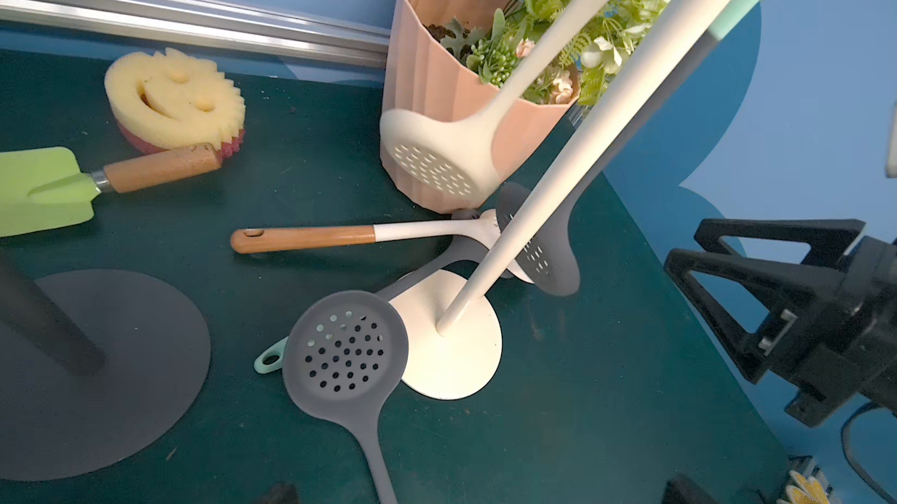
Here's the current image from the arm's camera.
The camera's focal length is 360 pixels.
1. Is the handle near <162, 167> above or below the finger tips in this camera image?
above
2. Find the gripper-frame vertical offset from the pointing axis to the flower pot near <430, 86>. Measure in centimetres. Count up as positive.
8.3
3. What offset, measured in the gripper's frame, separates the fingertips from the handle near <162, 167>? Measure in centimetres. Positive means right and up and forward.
(-26.5, 2.7, 24.8)
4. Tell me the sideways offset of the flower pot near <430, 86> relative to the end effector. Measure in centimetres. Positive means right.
-4.4
